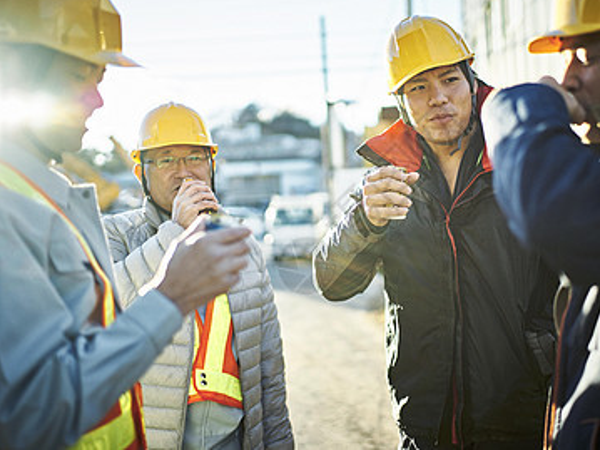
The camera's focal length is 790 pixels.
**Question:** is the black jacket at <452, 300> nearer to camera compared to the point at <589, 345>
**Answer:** nope

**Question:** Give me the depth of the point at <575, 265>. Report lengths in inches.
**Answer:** about 46.2 inches

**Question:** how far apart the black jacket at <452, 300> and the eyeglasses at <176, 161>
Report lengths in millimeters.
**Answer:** about 809 millimeters

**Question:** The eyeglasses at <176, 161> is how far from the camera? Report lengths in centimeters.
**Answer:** about 202.3 centimeters

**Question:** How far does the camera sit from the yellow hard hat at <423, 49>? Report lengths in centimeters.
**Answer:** about 185.1 centimeters

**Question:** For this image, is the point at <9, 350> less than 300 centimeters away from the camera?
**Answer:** yep

